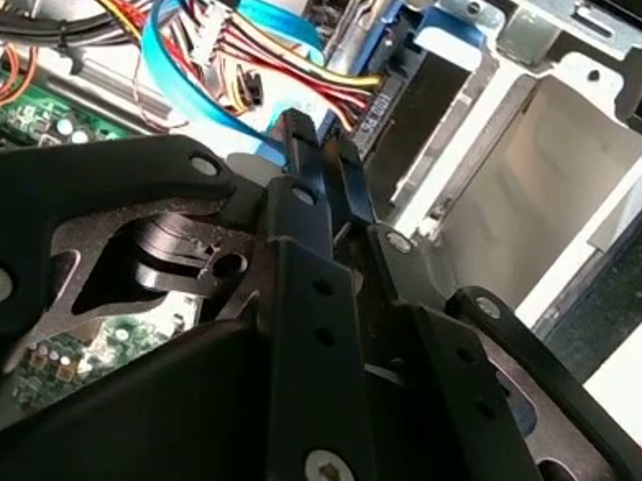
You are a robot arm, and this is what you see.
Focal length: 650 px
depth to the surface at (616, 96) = 0.172 m
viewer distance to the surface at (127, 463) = 0.066 m
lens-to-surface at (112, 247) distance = 0.107 m
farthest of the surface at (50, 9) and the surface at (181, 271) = the surface at (50, 9)
